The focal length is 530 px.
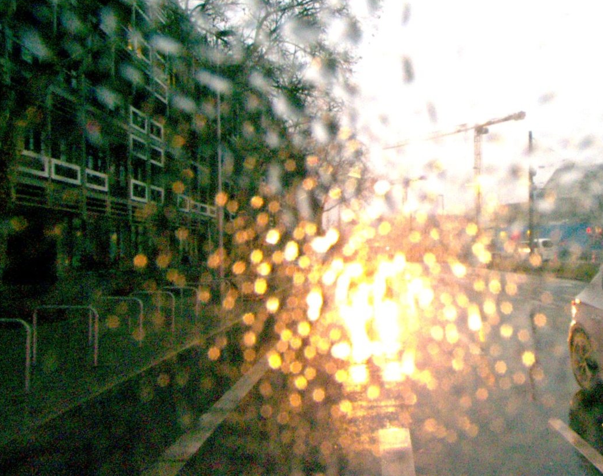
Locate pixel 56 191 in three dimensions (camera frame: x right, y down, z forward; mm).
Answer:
(-9643, -1838, 23531)

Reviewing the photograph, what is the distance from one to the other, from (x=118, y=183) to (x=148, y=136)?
3.34 meters

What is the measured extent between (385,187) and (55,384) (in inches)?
2379

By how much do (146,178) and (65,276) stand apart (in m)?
11.0

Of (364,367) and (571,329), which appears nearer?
(571,329)

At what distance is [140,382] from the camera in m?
7.70

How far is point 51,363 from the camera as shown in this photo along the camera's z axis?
8847 mm

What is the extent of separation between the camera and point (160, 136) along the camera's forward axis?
38.2 meters

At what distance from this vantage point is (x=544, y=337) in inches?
350

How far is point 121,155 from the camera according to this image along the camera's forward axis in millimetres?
32511

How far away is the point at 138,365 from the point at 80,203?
723 inches

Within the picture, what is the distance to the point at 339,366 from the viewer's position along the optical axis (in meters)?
7.82

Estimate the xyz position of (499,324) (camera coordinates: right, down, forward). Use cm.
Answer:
(428, 185, 1059)

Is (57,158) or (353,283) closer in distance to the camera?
(353,283)

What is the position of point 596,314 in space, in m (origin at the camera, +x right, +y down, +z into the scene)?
(3.02, 0.78, 4.91)

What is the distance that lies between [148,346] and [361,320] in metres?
12.1

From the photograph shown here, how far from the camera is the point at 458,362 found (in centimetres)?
739

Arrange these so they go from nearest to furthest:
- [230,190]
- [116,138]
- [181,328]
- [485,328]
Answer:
[485,328] < [181,328] < [116,138] < [230,190]

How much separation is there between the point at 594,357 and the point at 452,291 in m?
15.2

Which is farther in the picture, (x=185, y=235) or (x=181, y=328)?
(x=185, y=235)

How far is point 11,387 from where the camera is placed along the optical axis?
7.43 metres

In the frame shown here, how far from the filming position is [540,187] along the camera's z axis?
103 ft

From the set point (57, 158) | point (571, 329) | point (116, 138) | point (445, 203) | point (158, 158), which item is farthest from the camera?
point (445, 203)
